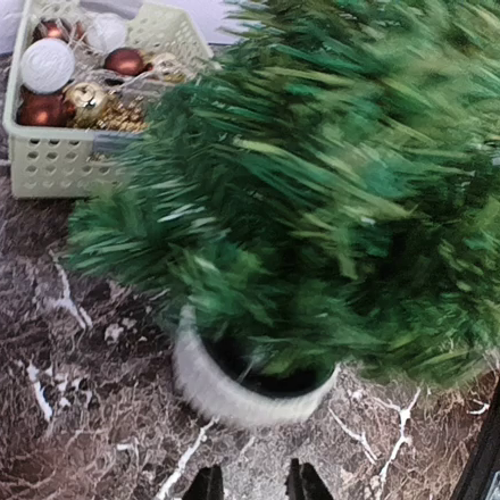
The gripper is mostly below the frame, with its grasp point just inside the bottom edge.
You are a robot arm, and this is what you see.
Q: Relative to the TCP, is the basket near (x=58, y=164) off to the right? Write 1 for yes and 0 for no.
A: 0
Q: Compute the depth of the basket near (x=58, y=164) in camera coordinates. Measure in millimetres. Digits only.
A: 260
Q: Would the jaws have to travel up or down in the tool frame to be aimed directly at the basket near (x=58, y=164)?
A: up
